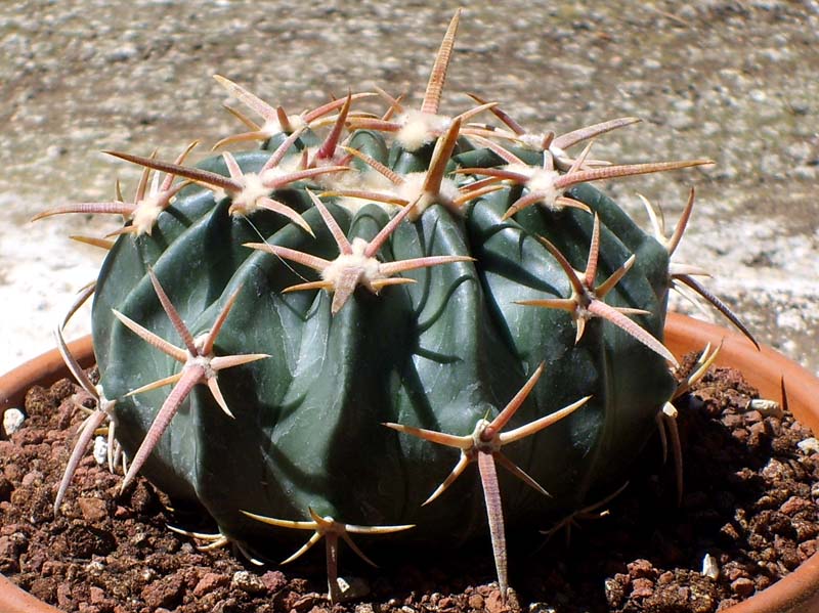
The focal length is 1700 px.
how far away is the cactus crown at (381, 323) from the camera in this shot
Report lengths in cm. About 30.3 cm from the camera.
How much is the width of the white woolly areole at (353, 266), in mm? Around 10 mm, I'd say.
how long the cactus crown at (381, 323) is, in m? Around 0.122 m long.
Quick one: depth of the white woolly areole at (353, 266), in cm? About 29.8 cm.
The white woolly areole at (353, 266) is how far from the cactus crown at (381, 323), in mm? Estimated: 12 mm.
